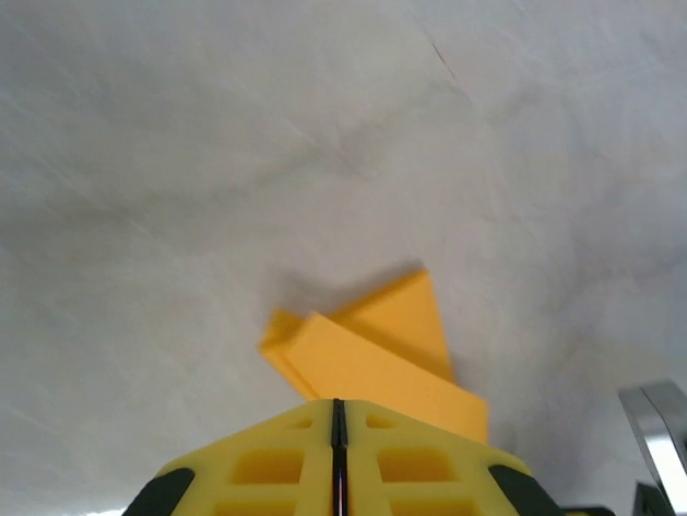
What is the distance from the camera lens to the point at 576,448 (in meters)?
0.261

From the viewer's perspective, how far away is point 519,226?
0.219 metres

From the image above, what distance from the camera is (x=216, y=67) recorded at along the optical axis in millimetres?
135

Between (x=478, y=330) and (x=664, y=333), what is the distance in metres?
0.203

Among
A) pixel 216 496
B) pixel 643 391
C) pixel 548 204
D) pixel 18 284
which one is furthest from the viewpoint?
pixel 548 204

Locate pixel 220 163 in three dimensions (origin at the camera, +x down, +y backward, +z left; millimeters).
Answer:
(-30, -137, 40)

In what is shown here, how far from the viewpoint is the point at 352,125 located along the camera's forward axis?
0.533 ft

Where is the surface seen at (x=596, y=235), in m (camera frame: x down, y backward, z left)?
(-0.013, -0.258, -0.152)

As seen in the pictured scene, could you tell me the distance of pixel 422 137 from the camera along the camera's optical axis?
0.181 meters

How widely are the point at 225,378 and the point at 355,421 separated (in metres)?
0.077

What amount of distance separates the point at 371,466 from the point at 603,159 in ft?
0.857

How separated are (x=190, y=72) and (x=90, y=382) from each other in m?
0.097

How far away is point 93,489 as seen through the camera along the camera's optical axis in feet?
0.403

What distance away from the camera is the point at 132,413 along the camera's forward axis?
127 millimetres

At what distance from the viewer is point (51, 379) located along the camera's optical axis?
116 mm

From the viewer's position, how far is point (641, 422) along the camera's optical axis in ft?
0.565

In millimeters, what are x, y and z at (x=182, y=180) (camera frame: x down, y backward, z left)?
(-24, -131, 50)

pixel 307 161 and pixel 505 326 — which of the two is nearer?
pixel 307 161

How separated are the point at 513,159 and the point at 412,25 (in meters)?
0.082

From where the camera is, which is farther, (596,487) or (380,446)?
(596,487)

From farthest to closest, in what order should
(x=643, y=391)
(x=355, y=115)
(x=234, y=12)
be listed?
1. (x=643, y=391)
2. (x=355, y=115)
3. (x=234, y=12)

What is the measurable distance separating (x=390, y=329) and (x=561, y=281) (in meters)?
0.124

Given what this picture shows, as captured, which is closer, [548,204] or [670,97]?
[548,204]
